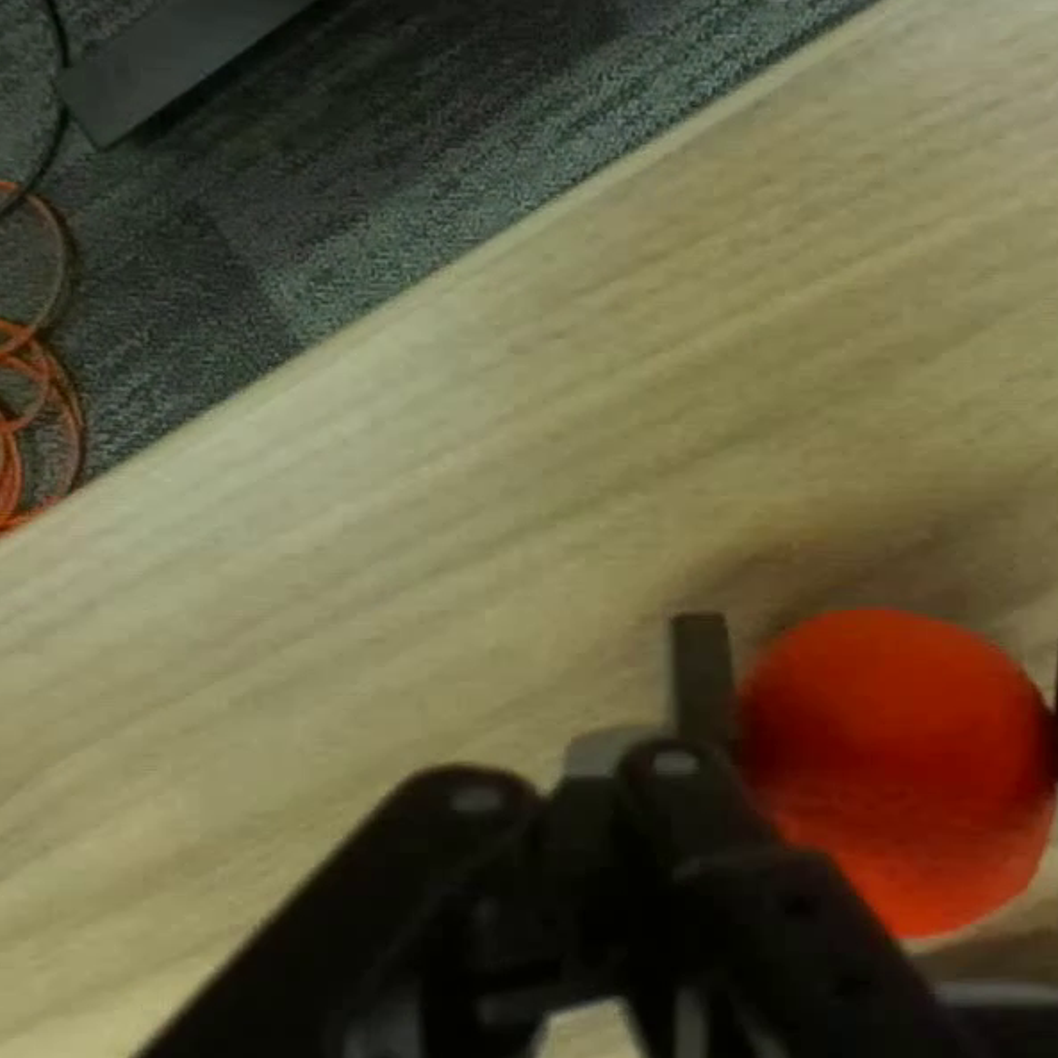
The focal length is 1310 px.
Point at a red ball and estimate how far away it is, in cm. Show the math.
Location: (907, 759)
Edge pixels: (778, 635), (1034, 871)
Apparent size = √((1034 − 778)² + (871 − 635)²) = 348 px
True size ≈ 4.4 cm
Distance from the camera = focal length × true size ÷ apparent size = 1310 × 4.4 ÷ 348 = 16.6 cm
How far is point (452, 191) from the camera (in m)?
1.227
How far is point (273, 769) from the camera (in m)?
0.200
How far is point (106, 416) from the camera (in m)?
1.298
